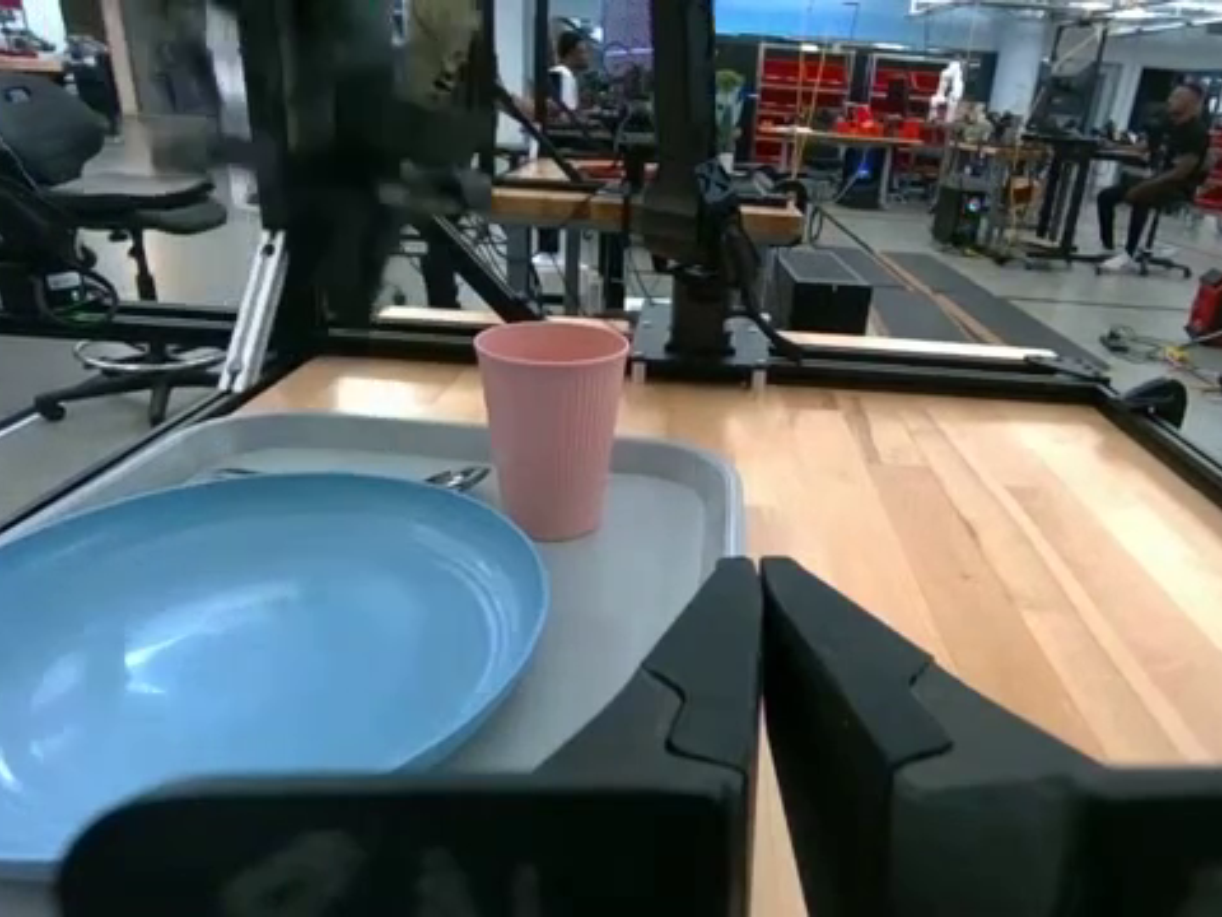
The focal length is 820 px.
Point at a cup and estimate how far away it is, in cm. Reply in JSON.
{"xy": [551, 475], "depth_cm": 43.9}
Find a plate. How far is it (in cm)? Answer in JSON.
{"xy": [268, 625], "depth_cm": 36.3}
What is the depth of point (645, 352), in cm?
75.5
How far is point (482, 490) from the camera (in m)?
0.521
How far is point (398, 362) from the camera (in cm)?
72.7
